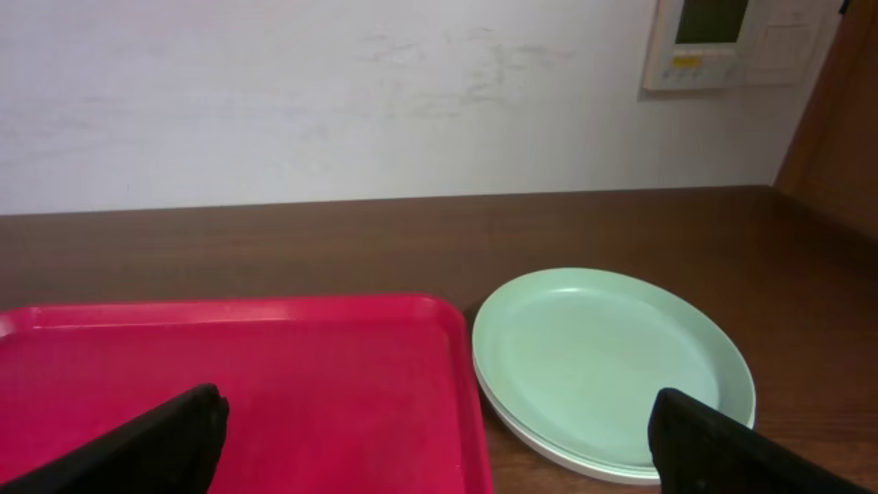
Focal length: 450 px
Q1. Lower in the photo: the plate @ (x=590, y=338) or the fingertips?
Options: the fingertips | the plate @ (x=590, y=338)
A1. the fingertips

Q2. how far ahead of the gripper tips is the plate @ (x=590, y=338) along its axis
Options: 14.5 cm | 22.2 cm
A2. 22.2 cm

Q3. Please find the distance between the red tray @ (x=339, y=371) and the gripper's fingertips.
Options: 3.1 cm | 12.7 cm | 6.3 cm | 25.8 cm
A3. 25.8 cm

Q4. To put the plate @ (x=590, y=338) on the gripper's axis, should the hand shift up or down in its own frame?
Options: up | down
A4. down

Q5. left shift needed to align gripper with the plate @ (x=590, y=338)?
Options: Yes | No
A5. No

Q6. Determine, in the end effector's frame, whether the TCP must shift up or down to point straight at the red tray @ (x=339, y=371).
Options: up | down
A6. down

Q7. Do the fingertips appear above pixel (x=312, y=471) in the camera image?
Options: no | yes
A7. yes

